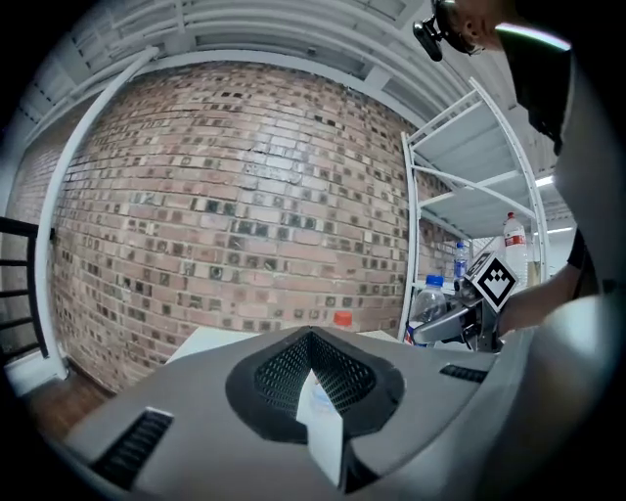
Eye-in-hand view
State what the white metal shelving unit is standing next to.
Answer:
The white metal shelving unit is standing next to a brick wall.
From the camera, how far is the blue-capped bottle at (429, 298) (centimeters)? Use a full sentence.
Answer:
The camera depth at the blue-capped bottle at (429, 298) is 20.4 cm.
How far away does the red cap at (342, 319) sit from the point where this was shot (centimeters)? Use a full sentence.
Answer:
The camera's distance to the red cap at (342, 319) comes out to 22.6 cm.
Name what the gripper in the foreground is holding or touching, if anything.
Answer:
Nothing clearly visible in its grip
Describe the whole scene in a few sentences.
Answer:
A wide fisheye view shows an indoor space with a brick wall, a white ceiling with exposed beams and a white metal shelving unit on the right. Several plastic bottles with red or blue caps are around the work area, and a person is partly visible at the right beside a device bearing a black-and-white square marker. The dark, textured fingers of a gripper are in the foreground.
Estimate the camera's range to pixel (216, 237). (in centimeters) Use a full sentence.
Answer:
From the look of it, pixel (216, 237) is 48.7 cm from the camera.
